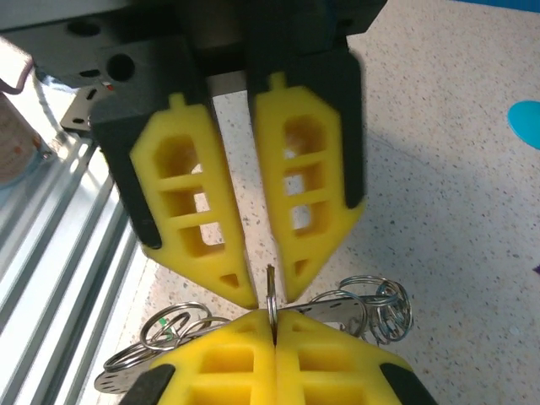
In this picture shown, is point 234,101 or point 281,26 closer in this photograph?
point 281,26

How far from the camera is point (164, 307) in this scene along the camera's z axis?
235 millimetres

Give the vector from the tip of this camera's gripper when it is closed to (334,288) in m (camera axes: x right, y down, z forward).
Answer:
(0.047, 0.028, 0.157)

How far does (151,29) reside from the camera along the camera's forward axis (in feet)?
0.25

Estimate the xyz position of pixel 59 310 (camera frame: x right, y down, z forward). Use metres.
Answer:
(-0.149, 0.074, 0.231)

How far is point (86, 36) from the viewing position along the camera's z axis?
0.07 meters

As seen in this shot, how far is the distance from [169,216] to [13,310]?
0.726 ft

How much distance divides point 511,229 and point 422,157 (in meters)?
0.10

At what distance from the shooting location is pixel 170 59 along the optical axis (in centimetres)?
7.5

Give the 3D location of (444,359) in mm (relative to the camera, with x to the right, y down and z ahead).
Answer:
(122, 108, 230)

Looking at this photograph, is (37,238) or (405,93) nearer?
(37,238)

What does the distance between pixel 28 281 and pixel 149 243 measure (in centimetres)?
21.4

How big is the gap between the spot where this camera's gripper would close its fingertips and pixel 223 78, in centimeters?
8.3

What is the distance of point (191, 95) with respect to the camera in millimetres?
77

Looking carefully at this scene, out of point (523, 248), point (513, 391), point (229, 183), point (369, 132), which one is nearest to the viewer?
point (229, 183)

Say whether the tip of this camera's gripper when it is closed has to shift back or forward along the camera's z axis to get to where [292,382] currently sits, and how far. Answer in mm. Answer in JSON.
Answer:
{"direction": "back", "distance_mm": 35}

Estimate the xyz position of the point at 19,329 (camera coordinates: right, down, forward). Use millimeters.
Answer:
(-171, 84, 222)

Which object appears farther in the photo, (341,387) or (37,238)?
(37,238)

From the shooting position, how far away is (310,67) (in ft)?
0.25

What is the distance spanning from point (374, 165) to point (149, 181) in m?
0.27

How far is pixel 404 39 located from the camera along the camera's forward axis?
415 millimetres

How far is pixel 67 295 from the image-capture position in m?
0.24

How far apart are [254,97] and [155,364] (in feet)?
0.20

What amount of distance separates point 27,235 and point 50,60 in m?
0.23

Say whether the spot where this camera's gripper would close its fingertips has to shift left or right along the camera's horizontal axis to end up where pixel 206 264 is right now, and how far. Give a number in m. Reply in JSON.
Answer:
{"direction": "left", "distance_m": 0.019}

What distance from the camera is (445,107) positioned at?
35.8 centimetres

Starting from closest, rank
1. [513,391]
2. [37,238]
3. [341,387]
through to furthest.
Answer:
[341,387] → [513,391] → [37,238]
